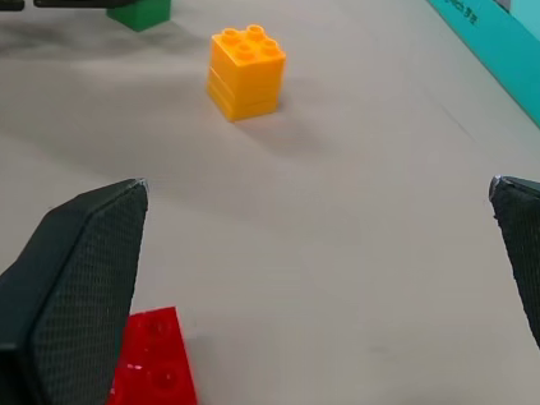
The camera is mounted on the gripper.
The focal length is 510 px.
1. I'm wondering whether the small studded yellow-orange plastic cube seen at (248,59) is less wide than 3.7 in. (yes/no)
yes
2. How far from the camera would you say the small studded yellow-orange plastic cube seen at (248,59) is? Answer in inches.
approximately 10.4 in
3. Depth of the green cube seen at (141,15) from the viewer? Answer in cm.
approximately 32.3 cm
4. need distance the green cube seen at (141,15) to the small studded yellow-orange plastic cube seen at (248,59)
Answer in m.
approximately 0.100 m
